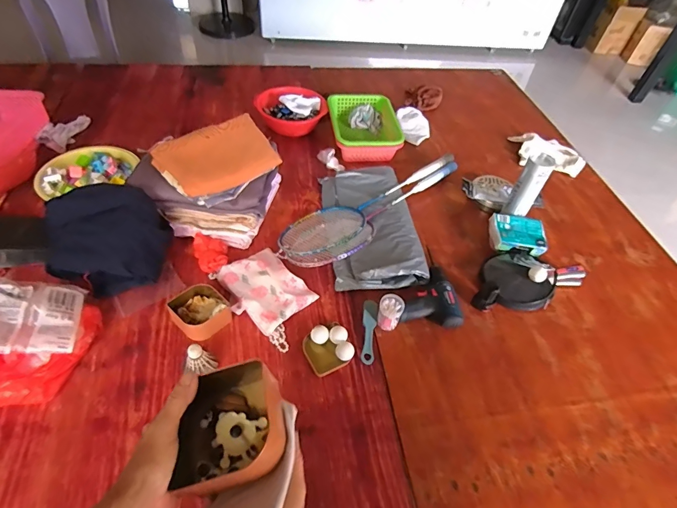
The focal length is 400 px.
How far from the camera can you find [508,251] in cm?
105.1

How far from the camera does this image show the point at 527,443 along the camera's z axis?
77.5 cm

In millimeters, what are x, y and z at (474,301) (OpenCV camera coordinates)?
(326, 115, 961)

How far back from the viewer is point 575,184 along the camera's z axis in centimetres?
133.0

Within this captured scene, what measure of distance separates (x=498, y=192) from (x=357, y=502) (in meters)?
0.91

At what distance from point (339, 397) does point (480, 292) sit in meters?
0.41

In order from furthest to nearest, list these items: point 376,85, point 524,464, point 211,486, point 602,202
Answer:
point 376,85 → point 602,202 → point 524,464 → point 211,486

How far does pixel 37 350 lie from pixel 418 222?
3.109 feet

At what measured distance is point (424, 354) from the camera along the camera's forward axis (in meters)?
0.88

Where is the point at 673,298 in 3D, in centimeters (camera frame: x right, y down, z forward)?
(84.9, 11.4, 101.6)

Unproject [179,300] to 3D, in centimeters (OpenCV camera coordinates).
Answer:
(-34.4, 10.0, 86.7)

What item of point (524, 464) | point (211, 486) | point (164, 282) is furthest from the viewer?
point (164, 282)

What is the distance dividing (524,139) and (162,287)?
4.122ft

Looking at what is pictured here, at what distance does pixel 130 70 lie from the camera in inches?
62.18

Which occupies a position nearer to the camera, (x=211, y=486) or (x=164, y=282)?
(x=211, y=486)

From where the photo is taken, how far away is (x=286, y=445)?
0.40 m

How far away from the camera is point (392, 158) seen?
134.8cm

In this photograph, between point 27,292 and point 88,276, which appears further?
point 88,276

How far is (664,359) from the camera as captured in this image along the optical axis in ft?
3.04

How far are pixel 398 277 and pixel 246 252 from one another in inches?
15.54

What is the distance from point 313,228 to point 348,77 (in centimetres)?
93.8

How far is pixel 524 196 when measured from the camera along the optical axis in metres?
1.07
